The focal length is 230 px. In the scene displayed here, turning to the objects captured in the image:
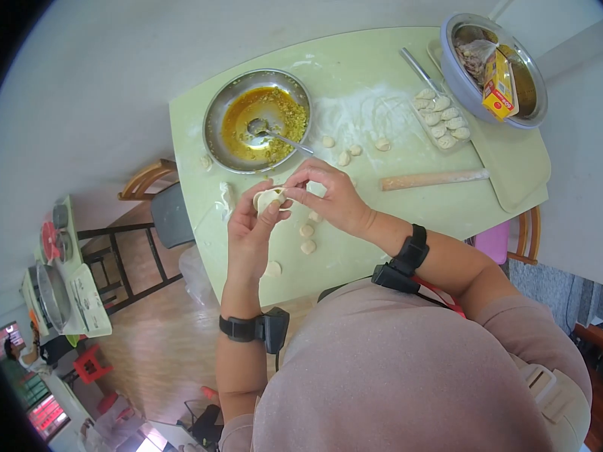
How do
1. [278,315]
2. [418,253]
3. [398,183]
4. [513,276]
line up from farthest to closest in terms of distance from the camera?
1. [513,276]
2. [398,183]
3. [278,315]
4. [418,253]

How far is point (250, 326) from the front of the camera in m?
0.302

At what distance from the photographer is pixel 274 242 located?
1.641 ft

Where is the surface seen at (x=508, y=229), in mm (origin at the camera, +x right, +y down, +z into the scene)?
(1037, 16, 825)

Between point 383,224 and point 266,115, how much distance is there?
0.362m

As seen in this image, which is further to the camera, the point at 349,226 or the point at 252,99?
the point at 252,99

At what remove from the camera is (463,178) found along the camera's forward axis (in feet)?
1.365

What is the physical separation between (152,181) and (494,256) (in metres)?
1.596

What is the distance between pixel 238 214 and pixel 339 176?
0.140m

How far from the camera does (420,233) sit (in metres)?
0.291

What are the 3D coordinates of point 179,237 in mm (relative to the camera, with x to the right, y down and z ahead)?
(-583, 52, 997)

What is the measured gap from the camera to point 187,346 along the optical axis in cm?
130.4

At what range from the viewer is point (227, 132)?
19.33 inches

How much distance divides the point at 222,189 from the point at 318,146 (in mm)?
225

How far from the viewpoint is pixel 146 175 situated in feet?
2.663

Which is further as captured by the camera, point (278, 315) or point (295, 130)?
point (295, 130)

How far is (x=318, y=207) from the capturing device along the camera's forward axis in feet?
0.970

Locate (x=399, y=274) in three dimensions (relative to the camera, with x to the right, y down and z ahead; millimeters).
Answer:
(135, 68, 298)

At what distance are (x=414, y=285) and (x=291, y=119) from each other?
40.9 centimetres

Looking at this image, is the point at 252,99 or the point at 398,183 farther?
the point at 252,99

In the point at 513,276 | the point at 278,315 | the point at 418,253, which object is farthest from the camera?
the point at 513,276

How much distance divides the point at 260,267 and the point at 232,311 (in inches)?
2.95

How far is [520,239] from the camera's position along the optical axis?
730 millimetres
